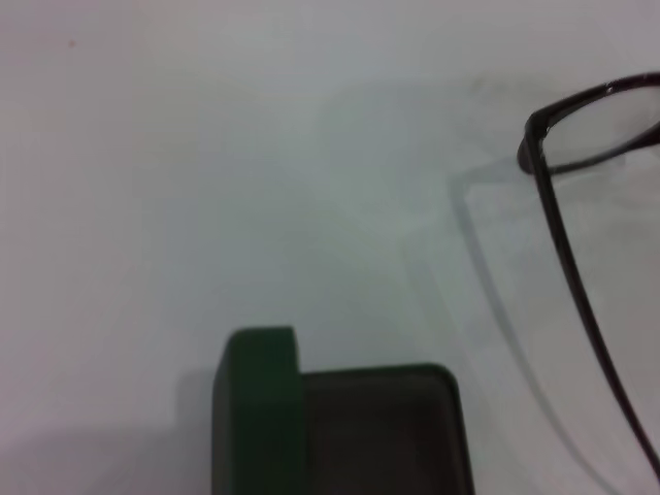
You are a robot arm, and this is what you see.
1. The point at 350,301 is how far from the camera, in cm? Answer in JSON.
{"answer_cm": 23.8}
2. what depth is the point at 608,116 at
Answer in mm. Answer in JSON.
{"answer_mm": 268}
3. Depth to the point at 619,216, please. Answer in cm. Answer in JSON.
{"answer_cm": 25.2}
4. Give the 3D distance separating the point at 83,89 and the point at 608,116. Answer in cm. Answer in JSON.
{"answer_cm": 22.6}
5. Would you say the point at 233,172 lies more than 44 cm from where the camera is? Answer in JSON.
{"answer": false}
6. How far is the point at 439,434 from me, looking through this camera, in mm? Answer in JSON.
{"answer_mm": 213}
